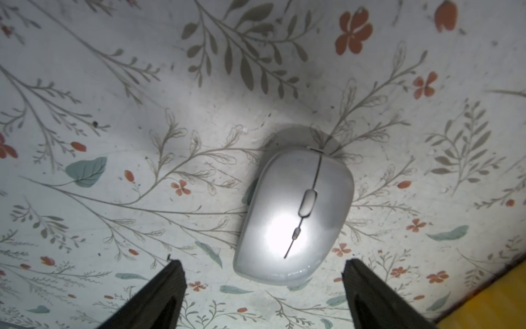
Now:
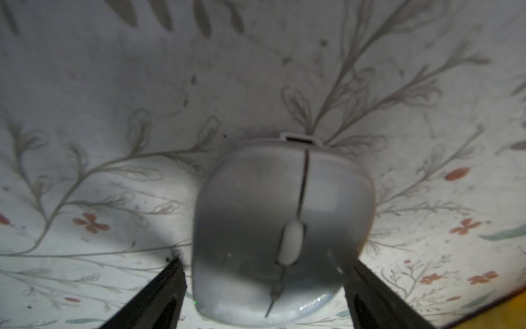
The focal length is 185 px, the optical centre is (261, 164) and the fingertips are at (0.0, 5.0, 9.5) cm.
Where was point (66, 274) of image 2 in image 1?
[143, 226]
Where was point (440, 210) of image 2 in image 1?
[398, 209]
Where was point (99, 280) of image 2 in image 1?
[162, 236]
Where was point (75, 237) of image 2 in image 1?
[166, 196]
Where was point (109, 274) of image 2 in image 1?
[172, 231]
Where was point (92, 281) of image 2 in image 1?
[156, 236]
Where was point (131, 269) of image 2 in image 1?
[188, 229]
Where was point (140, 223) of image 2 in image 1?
[211, 192]
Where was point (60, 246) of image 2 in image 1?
[152, 202]
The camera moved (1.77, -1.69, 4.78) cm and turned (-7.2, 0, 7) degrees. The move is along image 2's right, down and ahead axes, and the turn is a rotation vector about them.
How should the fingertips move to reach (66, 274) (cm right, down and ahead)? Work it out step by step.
In image 1: (143, 226)
Lens distortion: small
With the camera's turn undone = (143, 226) rotated by (7.2, 0, -7) degrees = (154, 214)
Shift in x = 154 - 66 = 88 px
Pixels from centre = 154 - 261 = -107 px
Depth = (focal length × move right - pixels from centre × move ahead) / shift = (185 × 1.77 - (-107) × 4.78) / 88 = (327.45 - (-511.46)) / 88 = 838.91 / 88 = 9.5 cm
Right of the camera ≈ -10.1 cm
Down from the camera ≈ 5.3 cm
From the fingertips = (right, down, depth) - fingertips = (-10.1, 5.3, 9.5) - (0.0, 5.0, 9.5) = (-10.1, 0.3, 0.0) cm
Between the fingers? no
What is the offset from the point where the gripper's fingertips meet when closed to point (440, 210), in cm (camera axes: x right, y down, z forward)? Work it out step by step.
In image 1: (398, 209)
Lens distortion: small
With the camera's turn undone = (398, 209) rotated by (7.2, 0, -7) degrees = (399, 168)
Shift in y = 168 - 210 = -42 px
Pixels from centre = 168 - 164 = 4 px
Depth = (focal length × move down - pixels from centre × move ahead) / shift = (185 × (-1.69) - 4 × 4.78) / (-42) = (-312.65 - 19.12) / (-42) = -331.77 / (-42) = 7.9 cm
Right of the camera ≈ 7.7 cm
Down from the camera ≈ 1.8 cm
From the fingertips = (right, down, depth) - fingertips = (7.7, 1.8, 7.9) - (0.0, 5.0, 9.5) = (7.7, -3.2, -1.6) cm
Between the fingers? no
